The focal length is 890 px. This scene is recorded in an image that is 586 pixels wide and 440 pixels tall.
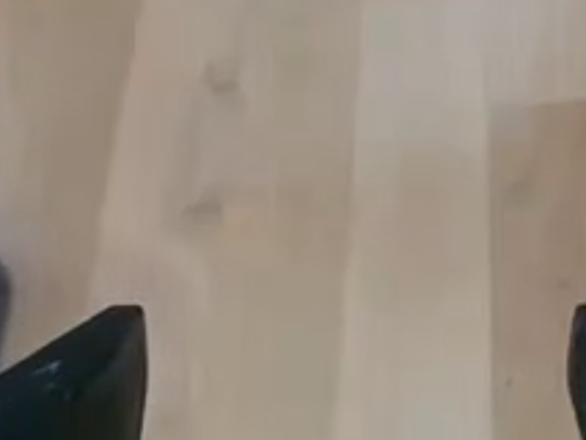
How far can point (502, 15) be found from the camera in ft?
1.015

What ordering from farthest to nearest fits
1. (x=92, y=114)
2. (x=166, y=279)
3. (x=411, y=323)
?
1. (x=92, y=114)
2. (x=166, y=279)
3. (x=411, y=323)

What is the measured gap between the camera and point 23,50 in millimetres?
370

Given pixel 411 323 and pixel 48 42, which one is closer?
pixel 411 323

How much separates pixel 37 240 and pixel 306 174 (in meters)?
0.106

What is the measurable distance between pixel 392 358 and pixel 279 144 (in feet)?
0.288

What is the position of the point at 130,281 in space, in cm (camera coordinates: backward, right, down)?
(-31.2, -5.7, 2.2)

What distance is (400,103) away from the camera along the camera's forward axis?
308mm

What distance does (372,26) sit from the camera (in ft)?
1.061

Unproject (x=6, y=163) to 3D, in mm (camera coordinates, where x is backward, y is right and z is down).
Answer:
(-350, -113, -22)

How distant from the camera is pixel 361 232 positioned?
0.294m

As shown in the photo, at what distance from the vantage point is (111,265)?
31.7cm

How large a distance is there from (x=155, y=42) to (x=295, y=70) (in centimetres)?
6.3

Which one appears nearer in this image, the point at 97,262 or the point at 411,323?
the point at 411,323

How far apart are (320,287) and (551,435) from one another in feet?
0.275

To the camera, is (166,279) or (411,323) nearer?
(411,323)

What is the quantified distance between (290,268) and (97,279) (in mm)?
72

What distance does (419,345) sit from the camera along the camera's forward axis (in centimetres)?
27.4

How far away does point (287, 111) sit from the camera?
1.050ft

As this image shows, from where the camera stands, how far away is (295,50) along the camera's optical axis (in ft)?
1.080

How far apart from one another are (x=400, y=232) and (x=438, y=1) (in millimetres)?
89

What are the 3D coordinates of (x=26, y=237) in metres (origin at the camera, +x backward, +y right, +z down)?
(-0.333, -0.101, 0.007)

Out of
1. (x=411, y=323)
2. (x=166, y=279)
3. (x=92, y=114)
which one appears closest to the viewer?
(x=411, y=323)
